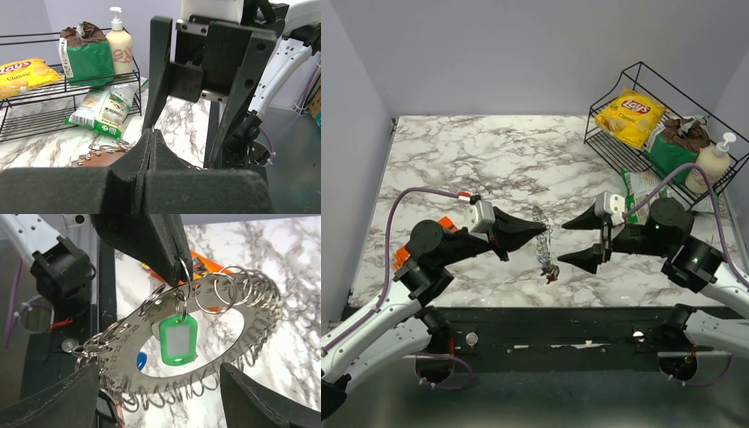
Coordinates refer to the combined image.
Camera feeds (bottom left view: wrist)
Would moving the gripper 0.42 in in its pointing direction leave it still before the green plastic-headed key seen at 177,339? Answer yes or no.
yes
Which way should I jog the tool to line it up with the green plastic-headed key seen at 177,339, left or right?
right
